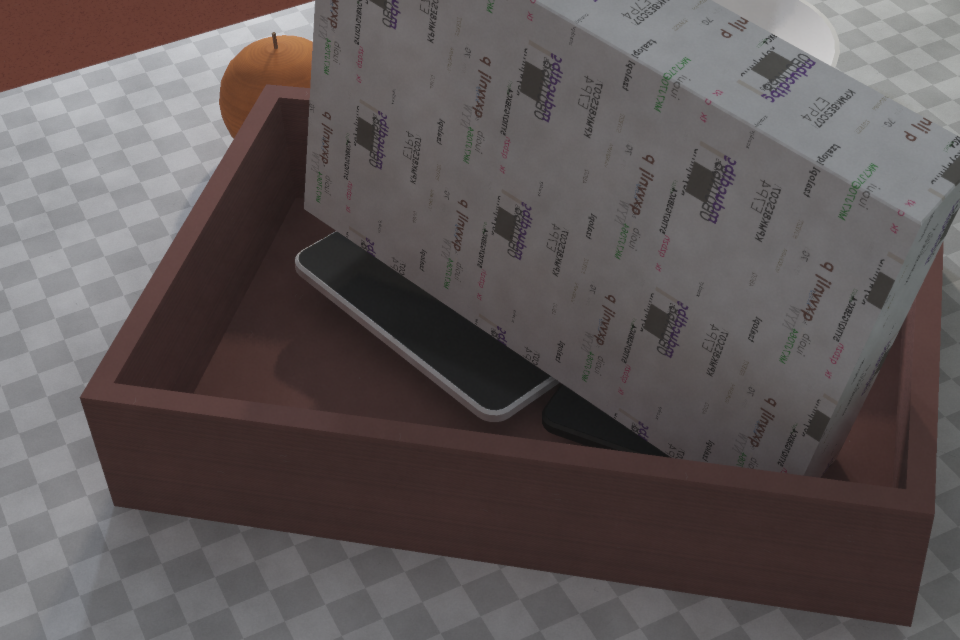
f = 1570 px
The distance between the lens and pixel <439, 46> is 69 cm.
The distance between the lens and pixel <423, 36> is 69 cm.
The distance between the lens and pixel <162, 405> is 71 cm.
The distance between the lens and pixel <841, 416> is 69 cm.
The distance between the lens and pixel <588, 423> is 78 cm.
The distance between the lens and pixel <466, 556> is 73 cm.
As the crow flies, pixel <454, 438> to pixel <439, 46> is 17 cm.
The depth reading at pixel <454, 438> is 69 cm.
